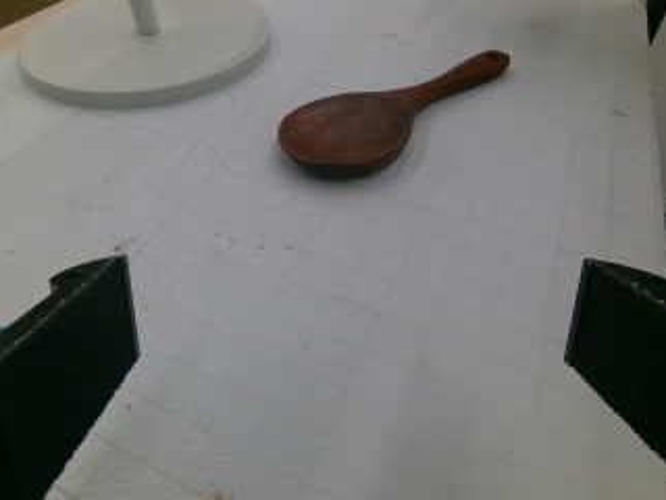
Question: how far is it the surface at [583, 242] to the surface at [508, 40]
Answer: 249 mm

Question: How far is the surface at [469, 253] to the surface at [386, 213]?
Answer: 49 mm

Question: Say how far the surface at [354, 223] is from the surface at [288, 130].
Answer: 82 mm

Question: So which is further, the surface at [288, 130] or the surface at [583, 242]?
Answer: the surface at [288, 130]

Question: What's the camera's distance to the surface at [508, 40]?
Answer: 413 mm

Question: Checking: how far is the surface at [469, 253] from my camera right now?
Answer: 238 mm

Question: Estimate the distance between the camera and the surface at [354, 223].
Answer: 248 mm

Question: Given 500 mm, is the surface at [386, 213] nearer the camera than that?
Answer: yes

